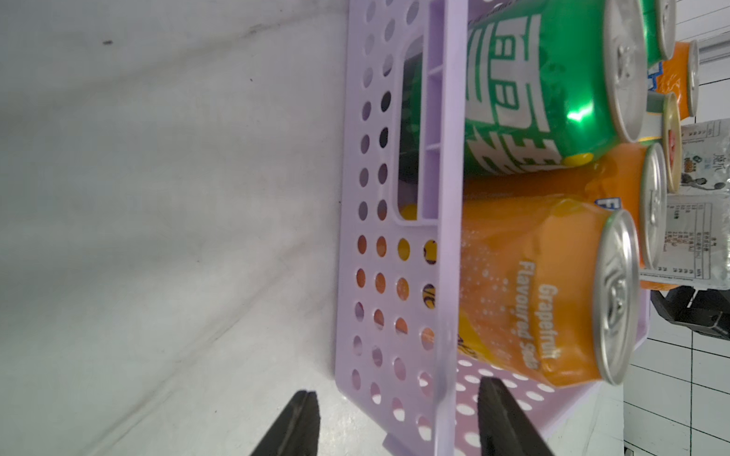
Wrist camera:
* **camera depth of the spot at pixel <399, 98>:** 13 centimeters
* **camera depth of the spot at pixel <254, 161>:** 14 centimeters
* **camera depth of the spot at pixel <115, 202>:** 11 centimeters
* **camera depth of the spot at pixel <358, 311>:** 15 centimeters
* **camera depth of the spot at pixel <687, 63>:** 22 centimeters
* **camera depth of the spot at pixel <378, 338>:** 14 centimeters
